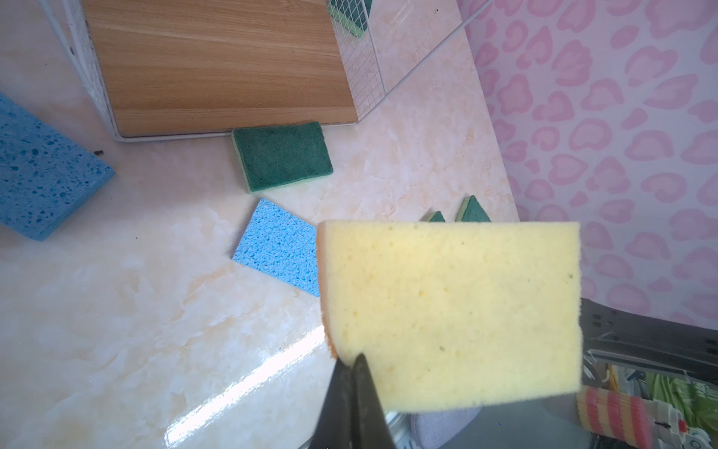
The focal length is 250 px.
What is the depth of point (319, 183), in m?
0.356
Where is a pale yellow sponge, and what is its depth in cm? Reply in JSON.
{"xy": [454, 301], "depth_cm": 10.0}
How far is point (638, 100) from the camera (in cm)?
49.4
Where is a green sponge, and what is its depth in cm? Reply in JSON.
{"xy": [282, 155], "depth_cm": 31.1}
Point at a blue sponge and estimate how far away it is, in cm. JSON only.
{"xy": [278, 244], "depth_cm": 30.0}
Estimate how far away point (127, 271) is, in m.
0.235
